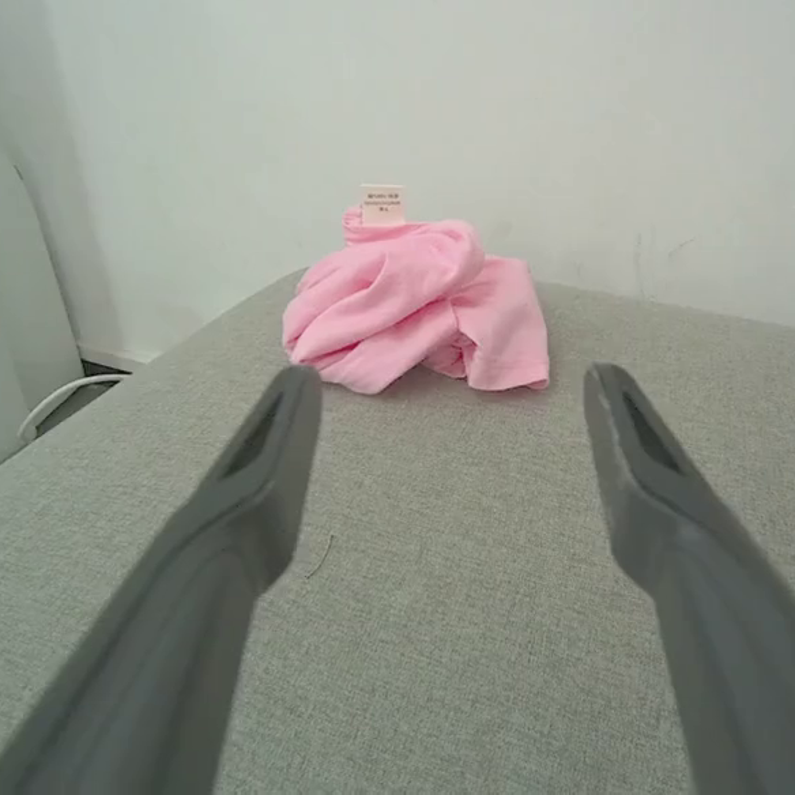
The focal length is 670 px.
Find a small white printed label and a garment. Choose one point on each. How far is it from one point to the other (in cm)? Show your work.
Small white printed label: at (380, 198), depth ≈ 41.6 cm
Garment: at (404, 302), depth ≈ 36.4 cm
Difference in the image plane ≈ 7.2 cm
Depth difference = 41.6 - 36.4 = 5.2 cm
Total distance = √(difference in the image plane² + depth difference²) = √(7.2² + 5.2²) = 8.9 cm
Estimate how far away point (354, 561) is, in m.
0.28
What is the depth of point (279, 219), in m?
0.82
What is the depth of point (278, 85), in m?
0.73
